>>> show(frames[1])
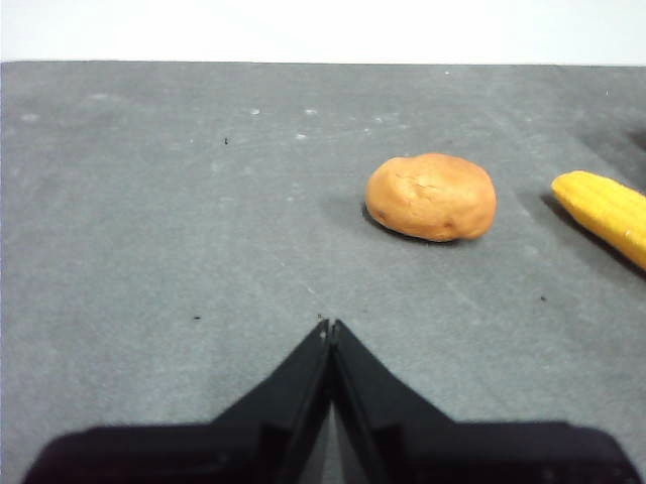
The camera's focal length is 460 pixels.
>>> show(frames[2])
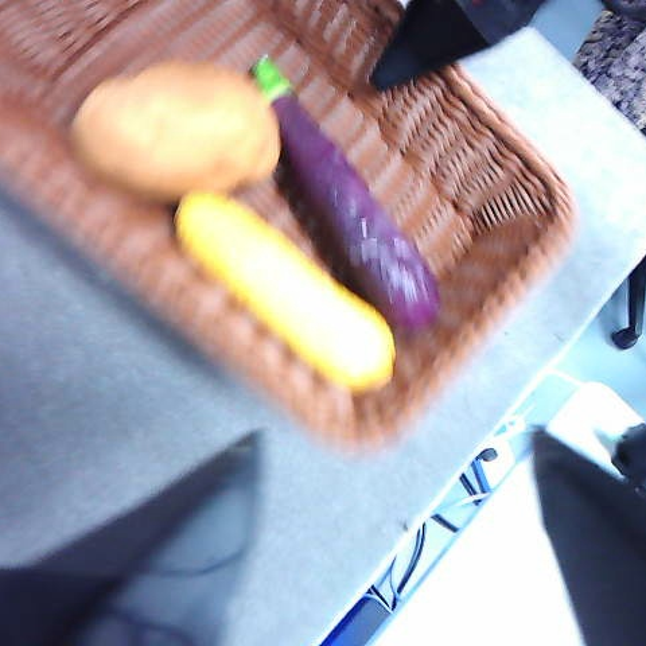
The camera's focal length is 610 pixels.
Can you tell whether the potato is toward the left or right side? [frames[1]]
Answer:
right
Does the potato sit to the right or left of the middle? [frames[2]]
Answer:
left
